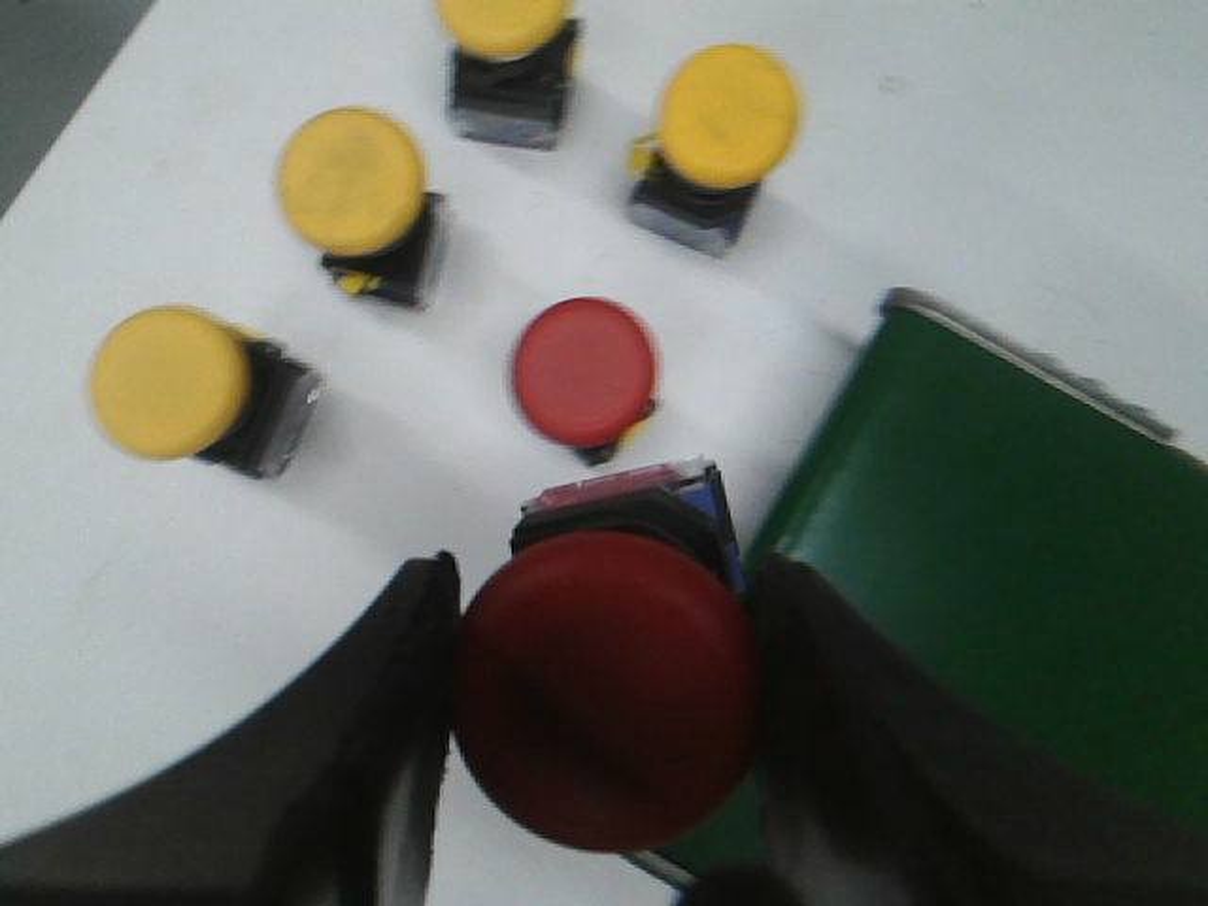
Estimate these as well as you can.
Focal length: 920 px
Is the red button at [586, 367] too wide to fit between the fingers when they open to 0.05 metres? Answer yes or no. No.
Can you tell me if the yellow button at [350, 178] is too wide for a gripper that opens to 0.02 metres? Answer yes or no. Yes.
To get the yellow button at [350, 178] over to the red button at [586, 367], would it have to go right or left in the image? right
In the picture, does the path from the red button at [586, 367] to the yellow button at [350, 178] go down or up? up
